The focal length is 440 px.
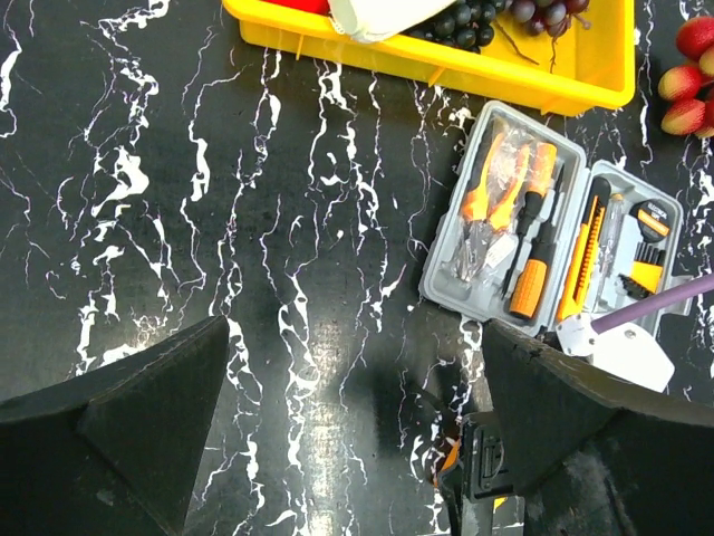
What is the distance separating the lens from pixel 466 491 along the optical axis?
0.252 m

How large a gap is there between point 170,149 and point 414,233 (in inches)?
8.61

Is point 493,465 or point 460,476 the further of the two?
point 460,476

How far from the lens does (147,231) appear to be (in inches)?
13.36

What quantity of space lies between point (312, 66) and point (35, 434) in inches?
15.27

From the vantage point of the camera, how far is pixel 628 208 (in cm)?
45.4

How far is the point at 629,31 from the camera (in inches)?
16.01

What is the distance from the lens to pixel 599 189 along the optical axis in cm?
43.0

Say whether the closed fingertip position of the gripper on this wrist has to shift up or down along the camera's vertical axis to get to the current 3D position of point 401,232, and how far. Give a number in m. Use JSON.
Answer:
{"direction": "up", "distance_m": 0.055}

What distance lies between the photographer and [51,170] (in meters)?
0.326

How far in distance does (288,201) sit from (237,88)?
0.106 meters

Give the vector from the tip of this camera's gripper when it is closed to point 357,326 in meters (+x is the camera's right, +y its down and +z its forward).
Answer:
(0.001, 0.028, 0.226)

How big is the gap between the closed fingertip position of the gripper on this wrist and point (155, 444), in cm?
7.1

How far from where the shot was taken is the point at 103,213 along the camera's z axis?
1.089 ft

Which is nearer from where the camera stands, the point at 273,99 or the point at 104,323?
the point at 104,323

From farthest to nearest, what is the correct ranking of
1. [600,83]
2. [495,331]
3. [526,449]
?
[600,83], [495,331], [526,449]

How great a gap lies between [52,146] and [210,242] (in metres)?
0.136

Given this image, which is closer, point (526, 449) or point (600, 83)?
point (526, 449)

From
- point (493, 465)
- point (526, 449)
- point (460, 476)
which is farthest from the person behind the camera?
point (460, 476)

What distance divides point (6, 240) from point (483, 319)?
1.241 feet

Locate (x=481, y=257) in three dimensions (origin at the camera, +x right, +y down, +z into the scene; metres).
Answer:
(0.110, -0.013, 0.388)

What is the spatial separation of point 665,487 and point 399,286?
329 millimetres

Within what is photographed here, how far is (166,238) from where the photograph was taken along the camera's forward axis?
342mm

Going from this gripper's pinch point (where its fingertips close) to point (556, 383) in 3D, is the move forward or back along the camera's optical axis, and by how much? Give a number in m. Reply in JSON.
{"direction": "back", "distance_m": 0.056}

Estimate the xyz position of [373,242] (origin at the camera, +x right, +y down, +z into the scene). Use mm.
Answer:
(13, -26, 387)

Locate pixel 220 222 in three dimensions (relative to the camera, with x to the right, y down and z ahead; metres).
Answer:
(-0.113, -0.040, 0.354)

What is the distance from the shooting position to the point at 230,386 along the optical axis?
0.344 meters
